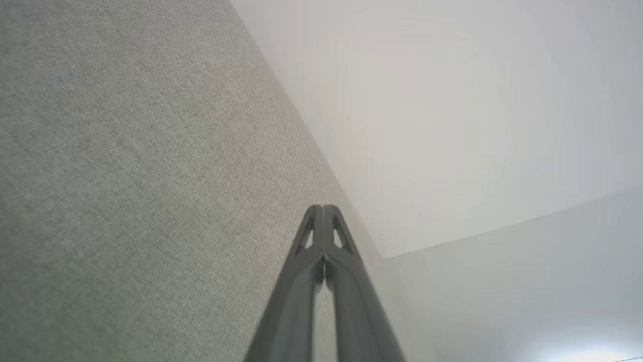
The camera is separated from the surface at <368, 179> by 73.4cm.
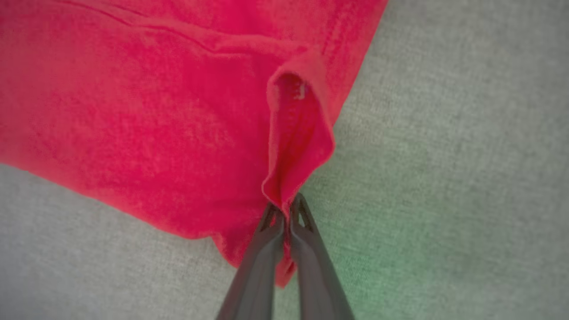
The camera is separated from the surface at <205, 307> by 10.5cm.
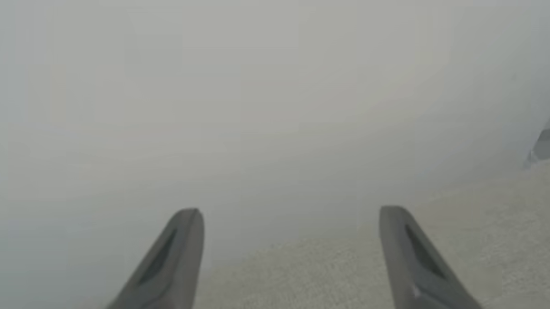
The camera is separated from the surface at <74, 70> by 39.2cm.
